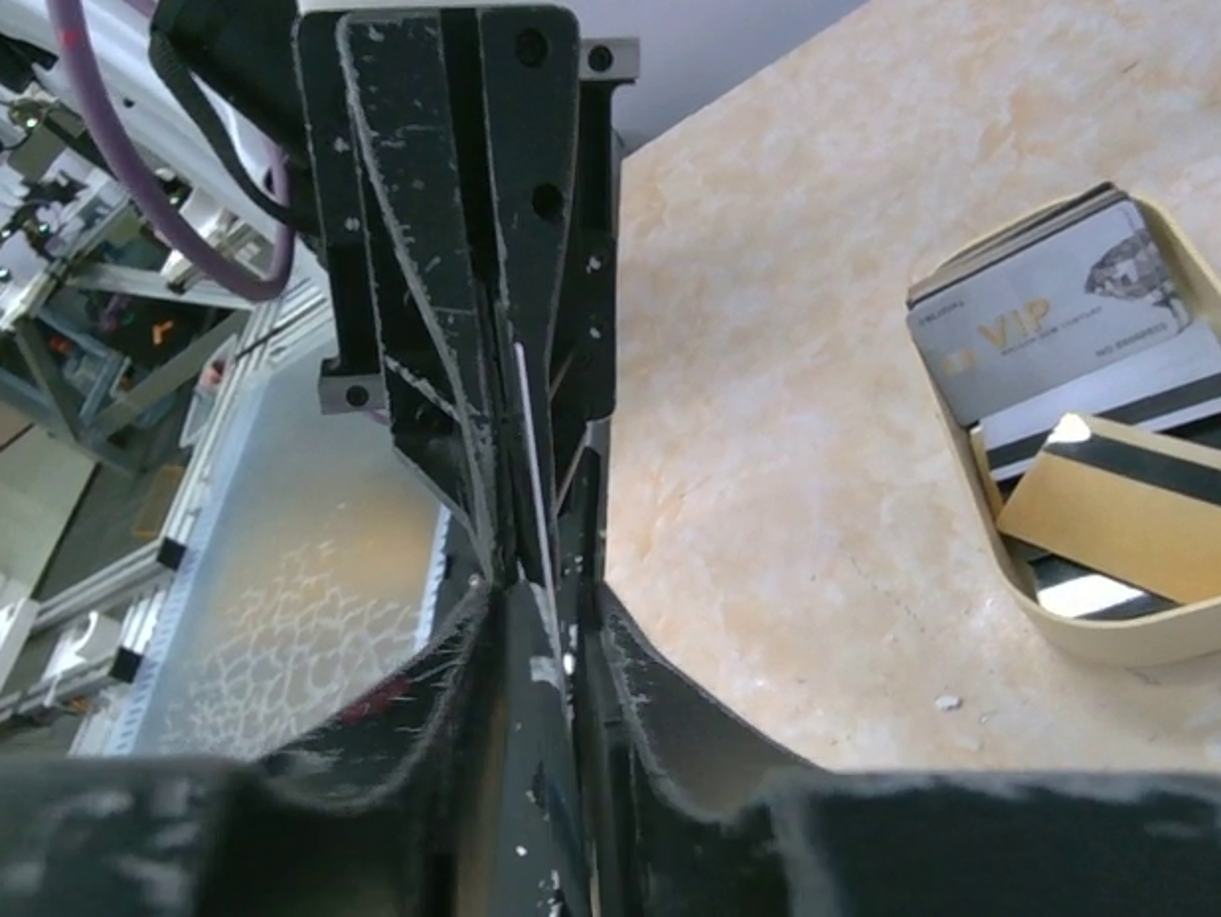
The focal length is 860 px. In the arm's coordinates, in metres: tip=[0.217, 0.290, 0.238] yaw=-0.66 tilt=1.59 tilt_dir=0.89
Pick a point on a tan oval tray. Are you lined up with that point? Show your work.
Tan oval tray: pixel (1200, 633)
Going straight down, the gripper lands at: (952, 900)
Offset right in the image ≈ 0.100 m
Offset up in the image ≈ 0.050 m
Image right, in the arm's axes = (cos(yaw), sin(yaw)) = (cos(-0.66), sin(-0.66)) = (0.790, -0.613)
Image up, in the arm's axes = (-sin(yaw), cos(yaw)) = (0.613, 0.790)
Move = offset right × image right + offset up × image up = 0.100 × (0.790, -0.613) + 0.050 × (0.613, 0.790) = (0.110, -0.022) m
New position = tip + move = (0.217, 0.290) + (0.110, -0.022) = (0.327, 0.268) m
Length of the move = √(0.110² + (-0.022)²) = 0.112 m
Lined up (within 0.02 m)? 0.112 ≥ 0.02, so no
